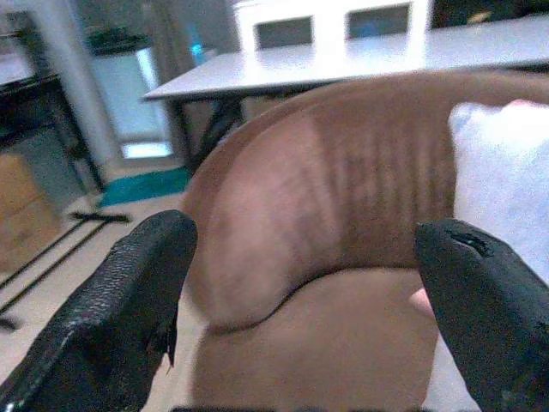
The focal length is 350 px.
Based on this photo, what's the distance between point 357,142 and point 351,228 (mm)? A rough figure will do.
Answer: 170
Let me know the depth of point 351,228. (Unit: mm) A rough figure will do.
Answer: 699
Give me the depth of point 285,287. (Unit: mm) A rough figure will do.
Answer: 668
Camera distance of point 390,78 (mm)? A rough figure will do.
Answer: 695
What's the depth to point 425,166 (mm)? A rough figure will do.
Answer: 651
